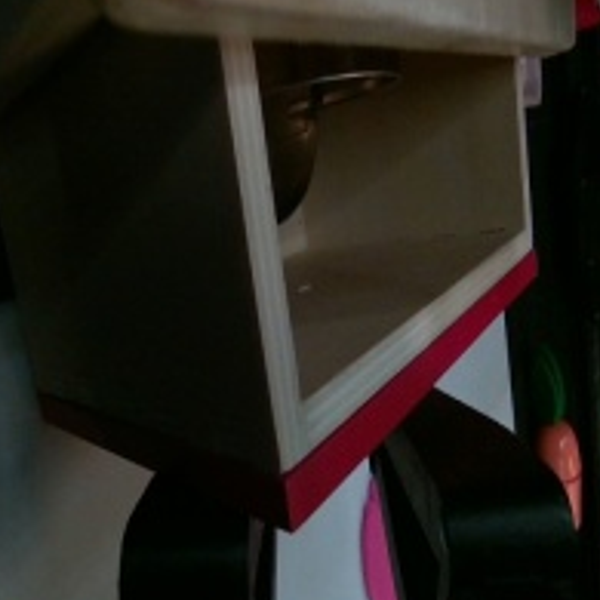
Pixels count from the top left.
<question>In this picture, how far from the camera is the spot at (7, 583)?</question>
<answer>About 0.103 m from the camera.</answer>
<question>Length of the straight line joining the spot at (7, 583) and the spot at (87, 540)?</question>
<answer>roughly 0.017 m</answer>
<question>Is the spot at (466, 376) more in the foreground than the spot at (361, 500)? (yes/no)</question>
<answer>no</answer>
